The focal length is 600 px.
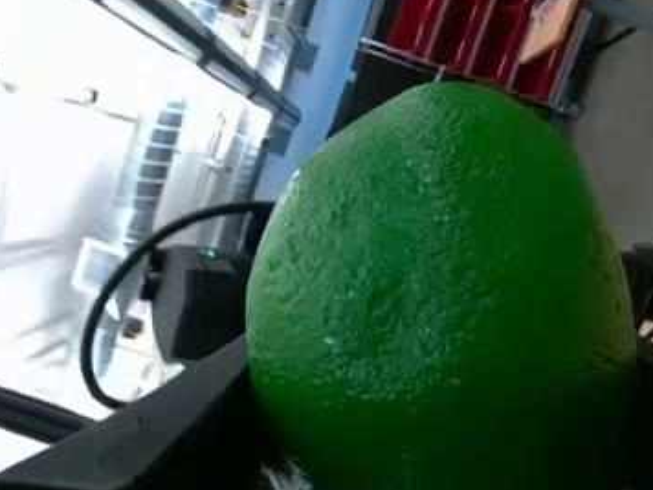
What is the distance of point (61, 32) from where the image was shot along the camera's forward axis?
3172 millimetres

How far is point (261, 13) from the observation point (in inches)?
173.18

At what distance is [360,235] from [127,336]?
15.097ft

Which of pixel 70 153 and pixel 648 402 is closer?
pixel 648 402

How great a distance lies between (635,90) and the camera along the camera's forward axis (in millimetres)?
3306

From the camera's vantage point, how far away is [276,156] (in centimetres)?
487.8

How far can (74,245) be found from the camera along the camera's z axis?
3.912 meters

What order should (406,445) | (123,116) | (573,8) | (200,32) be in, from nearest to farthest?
(406,445) < (573,8) < (200,32) < (123,116)

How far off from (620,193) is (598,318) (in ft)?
11.136

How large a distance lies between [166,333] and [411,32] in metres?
4.431

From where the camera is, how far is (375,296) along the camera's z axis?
0.253 feet

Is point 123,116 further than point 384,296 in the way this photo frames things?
Yes

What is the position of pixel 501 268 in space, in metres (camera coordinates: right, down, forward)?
(0.023, 0.003, 0.075)

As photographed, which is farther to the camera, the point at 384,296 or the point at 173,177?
the point at 173,177

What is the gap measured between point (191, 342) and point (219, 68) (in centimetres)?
330.1

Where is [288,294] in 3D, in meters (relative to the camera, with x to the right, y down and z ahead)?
(-0.005, 0.007, 0.083)

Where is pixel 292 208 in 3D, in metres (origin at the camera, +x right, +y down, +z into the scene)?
(-0.005, -0.005, 0.089)

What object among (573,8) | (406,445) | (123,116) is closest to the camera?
(406,445)

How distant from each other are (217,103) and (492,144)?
4.565 meters

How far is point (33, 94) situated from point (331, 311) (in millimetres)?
3505

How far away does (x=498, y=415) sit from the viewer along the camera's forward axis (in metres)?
0.074

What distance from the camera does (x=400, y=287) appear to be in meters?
0.076

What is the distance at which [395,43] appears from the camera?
4.457m
